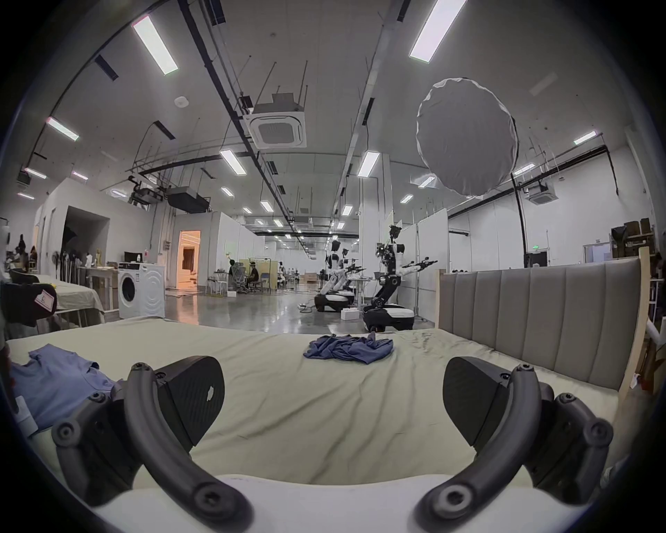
- Which is nearest the camera out of point x=315, y=352 and point x=201, y=138?
- Point x=315, y=352
- Which is nearest the camera out of point x=394, y=172 and point x=392, y=393?
- Point x=392, y=393
- Which is nearest the camera out of point x=420, y=293 and point x=270, y=270?
- Point x=420, y=293
- What depth would a depth sensor at the camera report for point x=170, y=196? A rough figure will do.
- 16 ft
- If you stretched a string from point x=392, y=393 straight to point x=270, y=270, how long would it be? A rough figure will do.
- 23 ft
- So how far is point x=315, y=352 from point x=201, y=138? A rough figure will do.
- 22 ft
